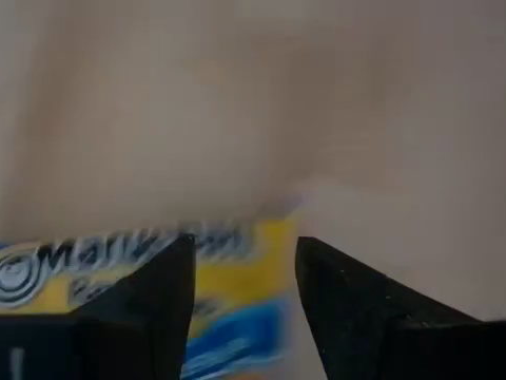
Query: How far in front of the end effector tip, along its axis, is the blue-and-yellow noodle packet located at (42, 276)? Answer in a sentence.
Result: The approach depth from the fingertips to the blue-and-yellow noodle packet located at (42, 276) is about 13 millimetres.
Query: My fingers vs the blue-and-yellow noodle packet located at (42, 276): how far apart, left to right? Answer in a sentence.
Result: To be in line with the blue-and-yellow noodle packet located at (42, 276), the fingertips should slide 77 millimetres left.
